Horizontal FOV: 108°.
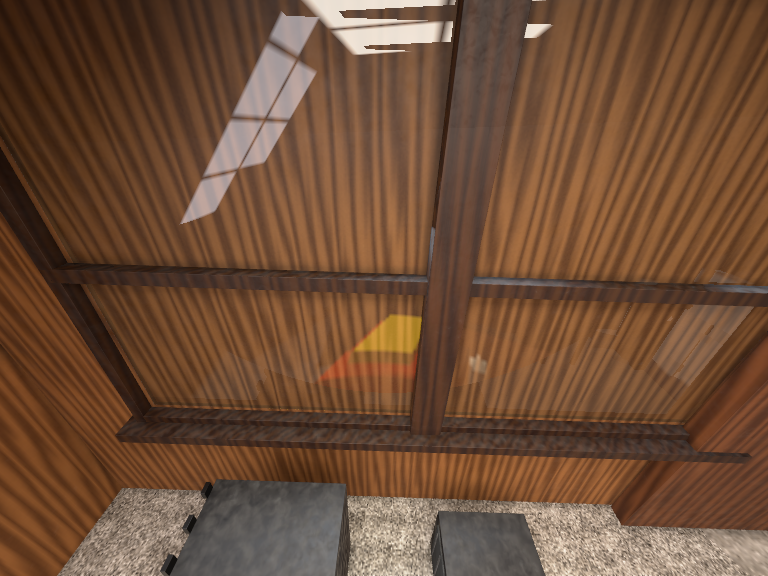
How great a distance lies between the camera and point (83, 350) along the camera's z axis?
1337 mm

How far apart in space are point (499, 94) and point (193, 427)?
1.96 m

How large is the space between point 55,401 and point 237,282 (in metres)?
1.46

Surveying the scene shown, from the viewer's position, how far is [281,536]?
1.21m

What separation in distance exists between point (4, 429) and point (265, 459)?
1227mm

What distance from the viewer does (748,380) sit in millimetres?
1254

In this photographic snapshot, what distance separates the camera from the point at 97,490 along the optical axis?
180.9cm

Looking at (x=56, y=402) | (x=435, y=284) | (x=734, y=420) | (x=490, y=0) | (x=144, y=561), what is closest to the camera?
(x=490, y=0)

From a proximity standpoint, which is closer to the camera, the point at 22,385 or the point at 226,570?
the point at 226,570

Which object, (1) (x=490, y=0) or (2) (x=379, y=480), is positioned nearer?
(1) (x=490, y=0)

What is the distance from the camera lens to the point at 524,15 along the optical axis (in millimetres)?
667

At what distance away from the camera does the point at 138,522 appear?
181.8 centimetres

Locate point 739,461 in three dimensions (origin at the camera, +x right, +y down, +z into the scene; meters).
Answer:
(1.843, 0.900, 1.452)

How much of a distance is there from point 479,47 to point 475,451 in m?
1.65

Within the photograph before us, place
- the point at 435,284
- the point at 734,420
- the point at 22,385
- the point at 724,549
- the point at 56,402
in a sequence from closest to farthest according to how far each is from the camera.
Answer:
the point at 435,284 < the point at 734,420 < the point at 22,385 < the point at 56,402 < the point at 724,549

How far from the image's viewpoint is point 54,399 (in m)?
1.52

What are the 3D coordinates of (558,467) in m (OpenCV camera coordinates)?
(1.096, 1.127, 1.759)

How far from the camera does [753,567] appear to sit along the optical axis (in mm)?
1713

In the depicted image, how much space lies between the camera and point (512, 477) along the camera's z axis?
182.6 cm

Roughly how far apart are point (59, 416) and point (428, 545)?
2298mm

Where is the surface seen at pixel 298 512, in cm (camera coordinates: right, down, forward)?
(-39.4, 103.4, 129.0)

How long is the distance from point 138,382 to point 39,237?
0.79 metres

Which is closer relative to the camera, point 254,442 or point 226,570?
point 226,570
